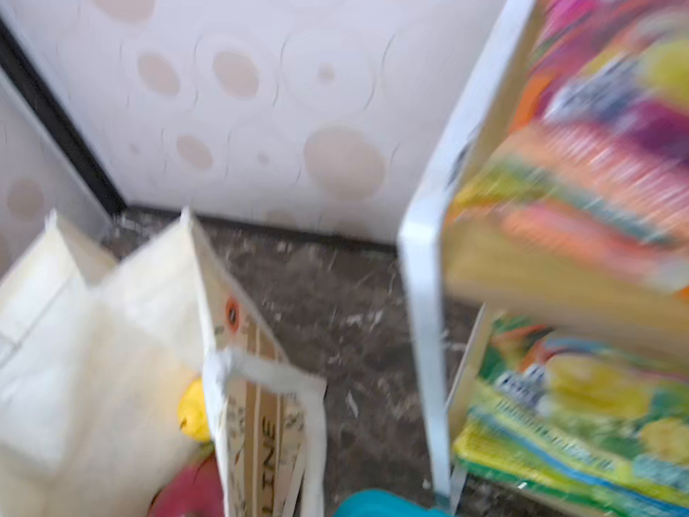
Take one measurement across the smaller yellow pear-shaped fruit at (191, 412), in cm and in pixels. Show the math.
Real size ~ 4.9 cm
Edge pixels: (187, 387), (196, 440)
Size in pixels = sqrt((196 - 187)**2 + (440 - 387)**2) = 54 px
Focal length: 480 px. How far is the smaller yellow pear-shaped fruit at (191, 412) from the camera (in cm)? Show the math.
Distance = focal length * real size / size in pixels = 480 * 4.9 / 54 = 43.6 cm
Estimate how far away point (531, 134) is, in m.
0.155
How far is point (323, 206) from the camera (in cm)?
65.0
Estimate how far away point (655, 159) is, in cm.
13.7
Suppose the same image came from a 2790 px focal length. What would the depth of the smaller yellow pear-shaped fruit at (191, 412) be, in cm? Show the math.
Distance = focal length * real size / size in pixels = 2790 * 4.9 / 54 = 253.2 cm
